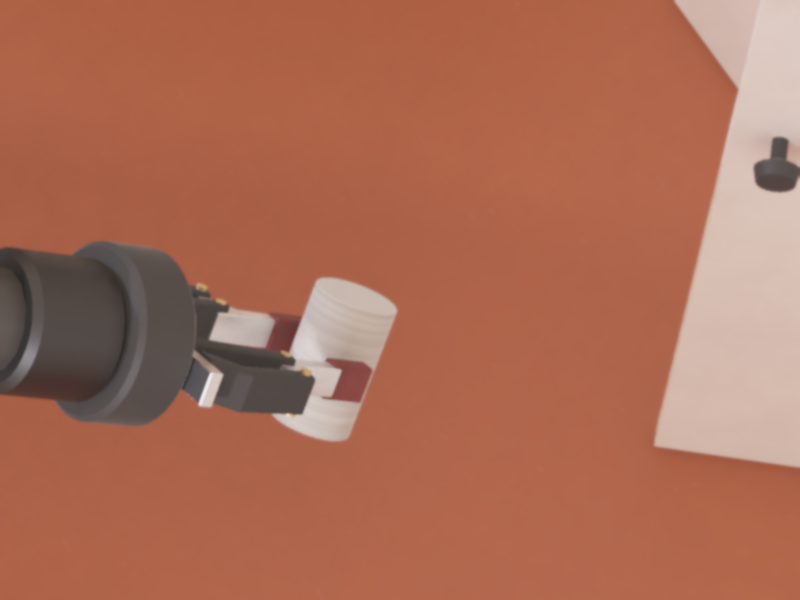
### Determine whether the spot at pixel (707,37) is positioned farther from the camera than the cylinder @ (343,336). (yes/no)
Yes.

### i need the depth for the spot at pixel (270,382)
Use m.
1.20 metres.

### is the camera less than 2 metres away from the spot at pixel (295,346)
(yes/no)
Yes.

### Depth estimate for the spot at pixel (378,217), please. Use m.
2.34 metres.

